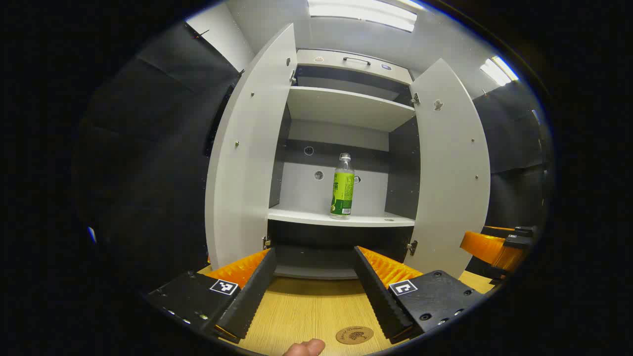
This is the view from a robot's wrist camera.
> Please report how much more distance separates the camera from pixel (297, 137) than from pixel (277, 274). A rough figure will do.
12 inches
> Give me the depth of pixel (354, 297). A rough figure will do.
16 inches
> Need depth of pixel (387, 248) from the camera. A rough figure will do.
22 inches
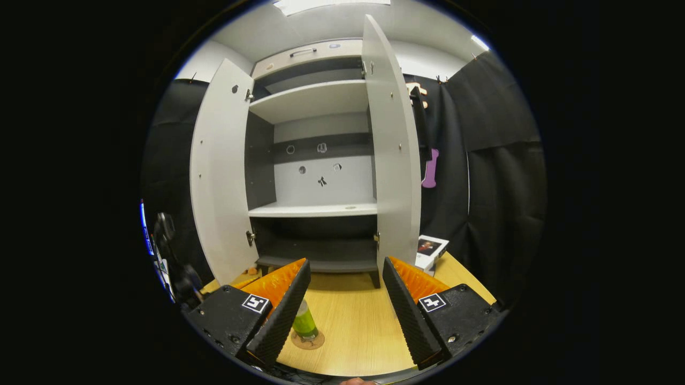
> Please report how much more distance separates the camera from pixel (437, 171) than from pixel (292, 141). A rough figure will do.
7 inches
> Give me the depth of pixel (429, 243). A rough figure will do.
26 inches
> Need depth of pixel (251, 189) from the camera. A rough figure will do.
26 inches
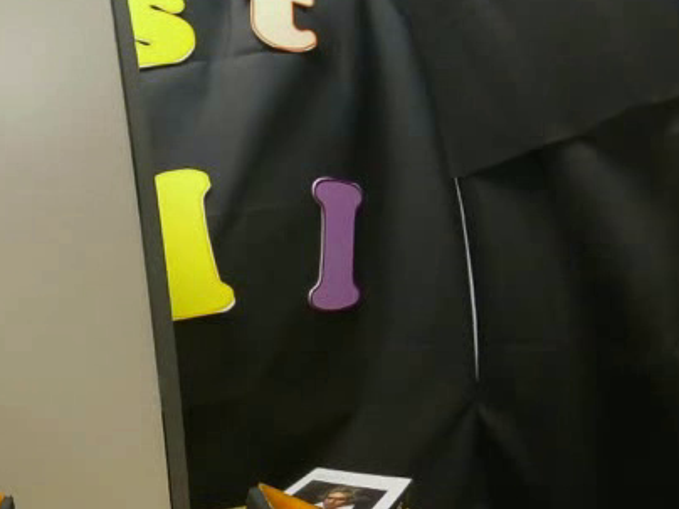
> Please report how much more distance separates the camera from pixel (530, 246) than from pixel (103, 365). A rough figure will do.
31 inches
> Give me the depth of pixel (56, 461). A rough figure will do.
12 inches
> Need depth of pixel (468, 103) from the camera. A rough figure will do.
49 inches
